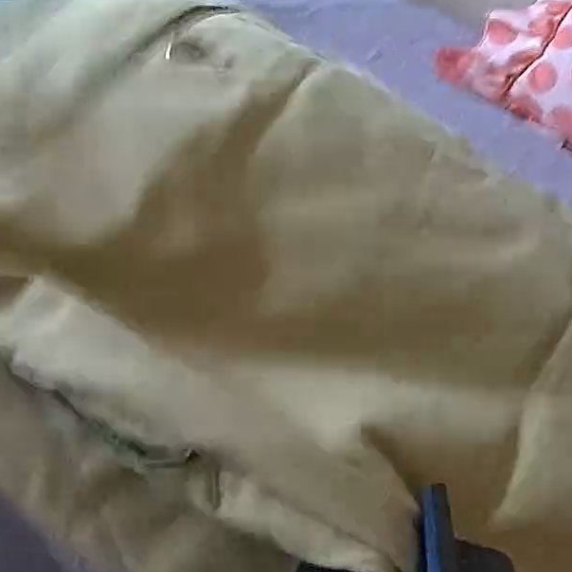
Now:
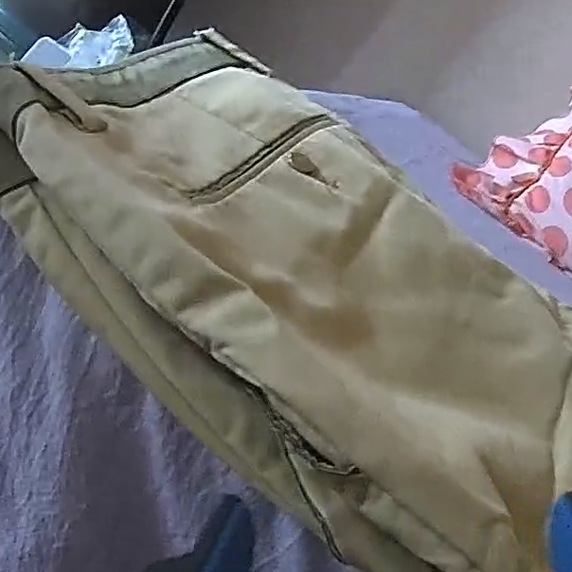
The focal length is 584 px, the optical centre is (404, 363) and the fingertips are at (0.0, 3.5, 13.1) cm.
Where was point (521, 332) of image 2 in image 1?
[489, 254]
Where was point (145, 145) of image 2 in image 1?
out of view
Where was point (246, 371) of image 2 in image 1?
[35, 376]
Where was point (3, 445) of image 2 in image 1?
out of view
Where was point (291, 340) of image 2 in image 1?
[92, 323]
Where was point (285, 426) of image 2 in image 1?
[96, 424]
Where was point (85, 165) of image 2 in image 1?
out of view
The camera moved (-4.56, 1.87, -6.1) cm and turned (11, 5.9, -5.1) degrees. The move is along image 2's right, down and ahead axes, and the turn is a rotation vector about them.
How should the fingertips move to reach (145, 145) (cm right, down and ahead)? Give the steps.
Same point in image 1: out of view, so can't triangulate
Depth ≈ 19.4 cm
Right of the camera ≈ -9.8 cm
Down from the camera ≈ -8.2 cm
From the fingertips = (right, down, depth) − fingertips = (-9.8, -8.2, 19.4) − (0.0, 3.5, 13.1) = (-9.8, -11.7, 6.3) cm
Between the fingers? no
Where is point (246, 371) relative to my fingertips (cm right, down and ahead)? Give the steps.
Same point in image 1: (35, 376)
Lens distortion: too large to triangulate
Depth ≈ 14.4 cm
Right of the camera = (x − centre x) × depth ÷ focal length = (246 − 404) × 14.4 ÷ 584 = -3.9 cm
Down from the camera = (y − centre y) × depth ÷ focal length = (371 − 363) × 14.4 ÷ 584 = 0.2 cm
From the fingertips = (right, down, depth) − fingertips = (-3.9, 0.2, 14.4) − (0.0, 3.5, 13.1) = (-3.9, -3.3, 1.3) cm
Between the fingers? no
